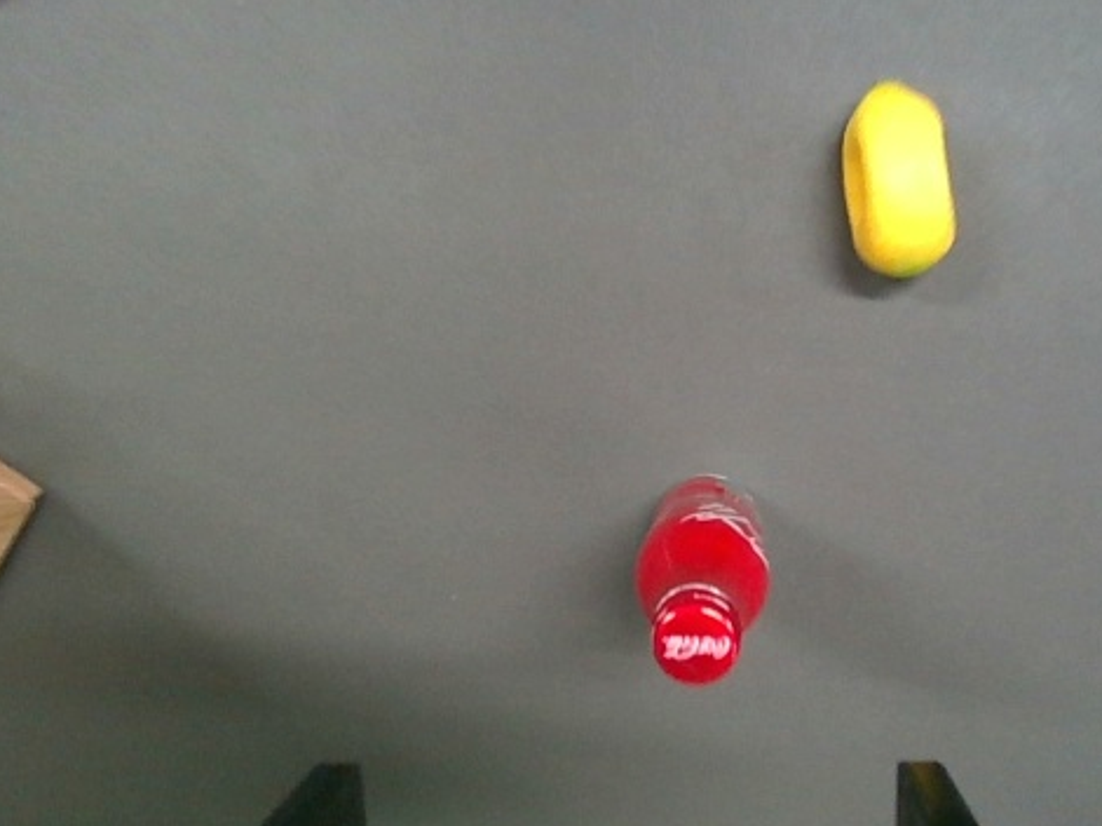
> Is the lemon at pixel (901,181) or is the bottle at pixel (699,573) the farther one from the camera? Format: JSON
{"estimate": "lemon"}
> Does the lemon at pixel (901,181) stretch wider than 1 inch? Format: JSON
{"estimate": true}
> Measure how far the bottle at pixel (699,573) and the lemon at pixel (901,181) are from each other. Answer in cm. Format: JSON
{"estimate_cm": 20.8}
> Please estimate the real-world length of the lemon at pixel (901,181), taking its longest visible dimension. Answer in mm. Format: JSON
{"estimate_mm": 89}
